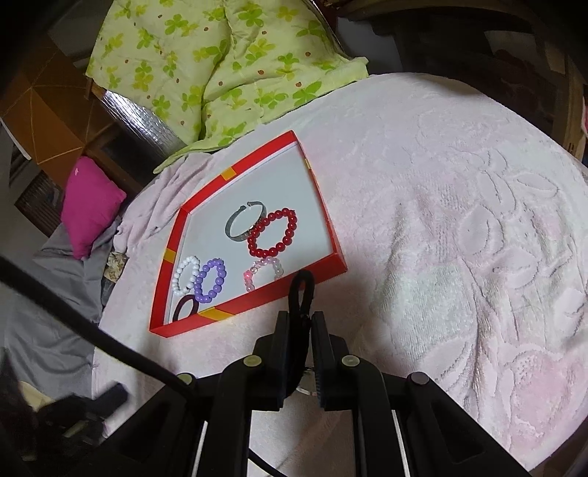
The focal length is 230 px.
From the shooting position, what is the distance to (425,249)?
16.6 cm

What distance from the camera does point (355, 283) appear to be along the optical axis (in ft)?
0.600

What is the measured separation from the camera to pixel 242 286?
238 millimetres

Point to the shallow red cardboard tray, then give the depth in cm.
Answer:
[332, 261], 17.6 cm

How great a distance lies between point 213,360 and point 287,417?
10.5 centimetres

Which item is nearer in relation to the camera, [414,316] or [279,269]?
[414,316]

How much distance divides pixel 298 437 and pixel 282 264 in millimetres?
163

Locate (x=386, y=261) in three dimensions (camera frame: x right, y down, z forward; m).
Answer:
(0.075, 0.002, 0.180)

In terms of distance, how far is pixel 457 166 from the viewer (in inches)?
7.28

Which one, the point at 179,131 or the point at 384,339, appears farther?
the point at 179,131

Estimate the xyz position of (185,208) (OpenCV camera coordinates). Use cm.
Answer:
(-22.7, -10.1, 40.9)

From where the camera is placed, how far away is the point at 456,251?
0.494 ft

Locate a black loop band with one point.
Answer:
(302, 290)

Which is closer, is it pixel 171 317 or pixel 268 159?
pixel 171 317

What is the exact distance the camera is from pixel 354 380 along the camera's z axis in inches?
2.79

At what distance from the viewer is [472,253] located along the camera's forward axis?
14.2 centimetres

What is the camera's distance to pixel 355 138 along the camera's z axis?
0.959ft

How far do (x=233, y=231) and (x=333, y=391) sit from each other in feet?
0.869

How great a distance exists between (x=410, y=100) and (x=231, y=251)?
386 millimetres
